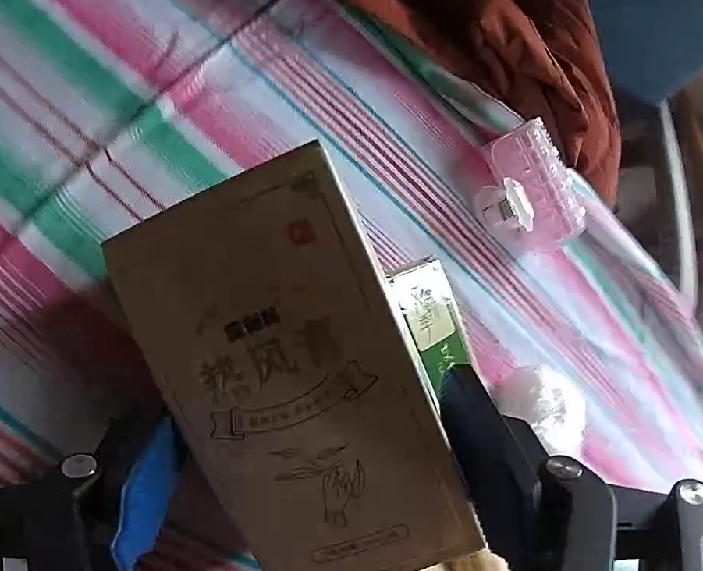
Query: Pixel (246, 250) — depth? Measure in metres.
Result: 0.089 m.
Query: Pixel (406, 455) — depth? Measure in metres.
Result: 0.093 m.
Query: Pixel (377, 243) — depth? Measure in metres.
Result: 0.190 m.
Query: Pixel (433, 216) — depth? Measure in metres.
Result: 0.216 m.
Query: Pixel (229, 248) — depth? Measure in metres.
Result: 0.089 m.
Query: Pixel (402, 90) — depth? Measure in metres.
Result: 0.225 m.
